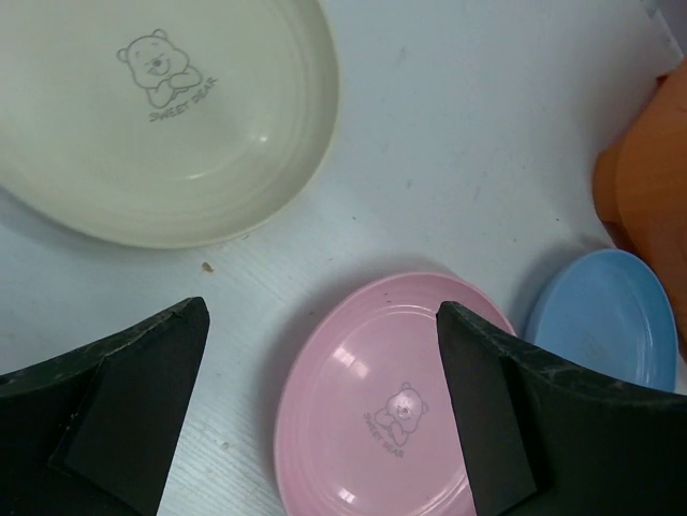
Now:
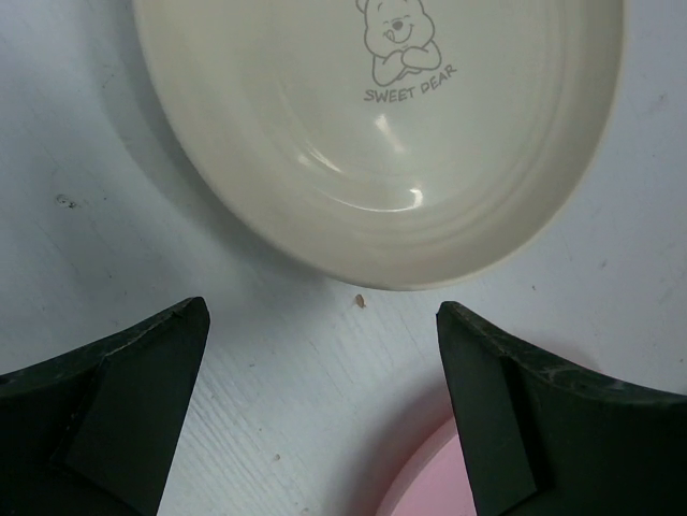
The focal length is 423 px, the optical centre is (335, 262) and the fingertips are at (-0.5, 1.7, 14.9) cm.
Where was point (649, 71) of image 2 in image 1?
[383, 34]
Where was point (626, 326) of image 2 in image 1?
[452, 226]
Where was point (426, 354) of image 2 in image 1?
[281, 294]
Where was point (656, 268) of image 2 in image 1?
[458, 175]
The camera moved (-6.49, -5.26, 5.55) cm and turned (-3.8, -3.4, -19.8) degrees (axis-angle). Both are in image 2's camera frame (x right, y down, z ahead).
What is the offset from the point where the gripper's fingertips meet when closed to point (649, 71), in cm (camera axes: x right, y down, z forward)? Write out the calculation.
Same point in image 1: (383, 34)
Lens distortion: small
Without the rotation = (383, 34) rotated by (3.8, 3.4, 19.8) degrees = (494, 30)
Parallax in x = 494 - 649 = -155 px
Pixels from centre = 494 - 335 = 159 px
Depth = (focal length × move right - pixels from centre × move ahead) / parallax = (423 × (-6.49) - 159 × 5.55) / (-155) = (-2745.27 - 882.45) / (-155) = -3627.72 / (-155) = 23.4 cm
Right of the camera ≈ 17.7 cm
Down from the camera ≈ -10.7 cm
From the fingertips = (right, down, depth) - fingertips = (17.7, -10.7, 23.4) - (-0.5, 1.7, 14.9) = (18.2, -12.4, 8.5) cm
If I closed now, would that point be between the fingertips? no
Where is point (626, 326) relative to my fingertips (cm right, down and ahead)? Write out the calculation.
Same point in image 1: (452, 226)
Lens distortion: small
Without the rotation = (452, 226) rotated by (3.8, 3.4, 19.8) degrees = (490, 244)
Parallax in x = 490 - 626 = -136 px
Pixels from centre = 490 - 335 = 155 px
Depth = (focal length × move right - pixels from centre × move ahead) / parallax = (423 × (-6.49) - 155 × 5.55) / (-136) = (-2745.27 - 860.25) / (-136) = -3605.52 / (-136) = 26.5 cm
Right of the camera ≈ 18.5 cm
Down from the camera ≈ 4.1 cm
From the fingertips = (right, down, depth) - fingertips = (18.5, 4.1, 26.5) - (-0.5, 1.7, 14.9) = (19.0, 2.4, 11.6) cm
If I closed now, would that point be between the fingertips? no
